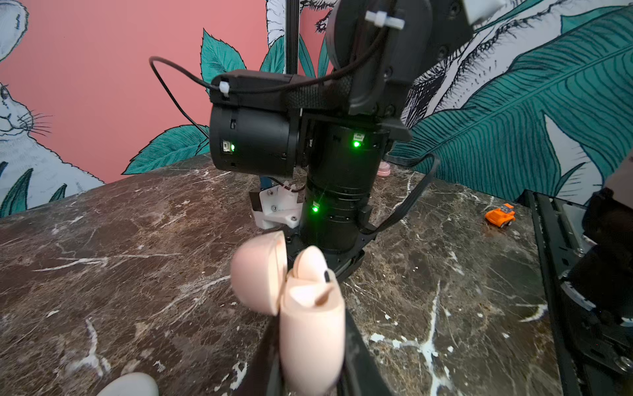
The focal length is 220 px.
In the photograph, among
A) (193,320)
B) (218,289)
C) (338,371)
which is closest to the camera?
(338,371)

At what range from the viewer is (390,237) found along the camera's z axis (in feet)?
1.215

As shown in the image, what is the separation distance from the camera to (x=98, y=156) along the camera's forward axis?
0.460 meters

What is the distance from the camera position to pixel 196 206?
0.409 m

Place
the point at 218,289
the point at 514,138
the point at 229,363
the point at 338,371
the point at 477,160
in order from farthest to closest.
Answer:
1. the point at 477,160
2. the point at 514,138
3. the point at 218,289
4. the point at 229,363
5. the point at 338,371

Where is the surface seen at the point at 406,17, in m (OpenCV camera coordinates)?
(0.046, -0.076, 0.104)

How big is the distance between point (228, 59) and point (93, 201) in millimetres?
450

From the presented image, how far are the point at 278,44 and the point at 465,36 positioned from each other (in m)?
0.742

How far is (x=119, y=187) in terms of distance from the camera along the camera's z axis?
1.447ft

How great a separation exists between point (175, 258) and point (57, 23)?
0.420 m

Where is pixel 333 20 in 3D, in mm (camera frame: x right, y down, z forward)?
(13, -88, 123)

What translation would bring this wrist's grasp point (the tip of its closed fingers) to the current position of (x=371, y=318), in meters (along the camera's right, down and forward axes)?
(0.072, 0.088, 0.164)

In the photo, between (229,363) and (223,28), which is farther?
(223,28)

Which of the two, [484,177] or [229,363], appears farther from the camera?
[484,177]

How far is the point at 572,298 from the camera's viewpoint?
276mm

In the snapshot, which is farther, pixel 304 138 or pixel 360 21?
pixel 304 138

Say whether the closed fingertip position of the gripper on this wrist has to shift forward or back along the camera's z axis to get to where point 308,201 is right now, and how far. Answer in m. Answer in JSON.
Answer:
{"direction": "forward", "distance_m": 0.094}

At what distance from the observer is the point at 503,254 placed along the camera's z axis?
35.2 cm

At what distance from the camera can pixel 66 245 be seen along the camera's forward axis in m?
0.318

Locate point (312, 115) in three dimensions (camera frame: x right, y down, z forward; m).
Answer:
(0.001, -0.047, 0.150)

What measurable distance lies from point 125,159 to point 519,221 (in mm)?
828

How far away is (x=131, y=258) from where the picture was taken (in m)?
0.306

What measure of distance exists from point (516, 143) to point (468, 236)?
0.290 m

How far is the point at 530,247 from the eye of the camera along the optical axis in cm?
36.9

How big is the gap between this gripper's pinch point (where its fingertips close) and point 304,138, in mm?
107

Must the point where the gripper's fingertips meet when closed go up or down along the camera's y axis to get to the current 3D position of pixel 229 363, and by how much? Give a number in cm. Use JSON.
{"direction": "down", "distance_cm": 10.5}

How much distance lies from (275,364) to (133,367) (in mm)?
233
